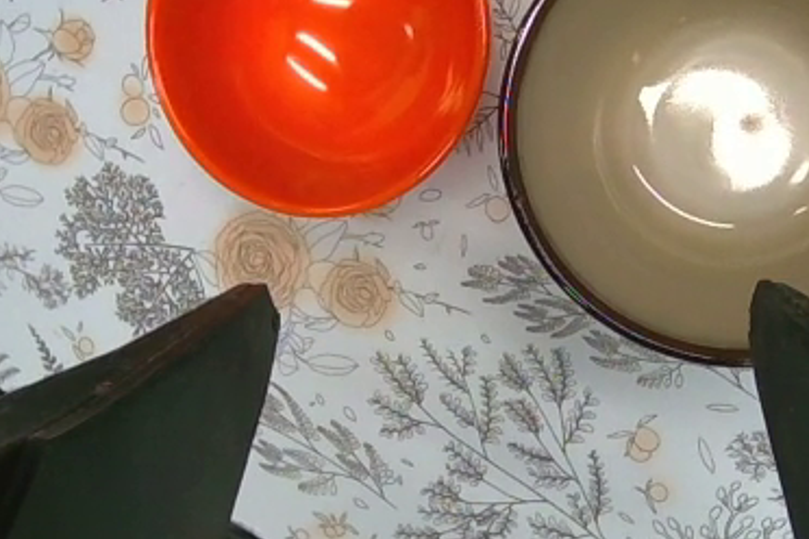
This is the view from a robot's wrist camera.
If the camera swivels sideways, in which direction, right or left, is the brown bowl near (751,90) lost before it is ever centred?
left
Taking x to grow rightward, would the offset dx = x_object - x_centre for the brown bowl near (751,90) be positive or negative?
positive
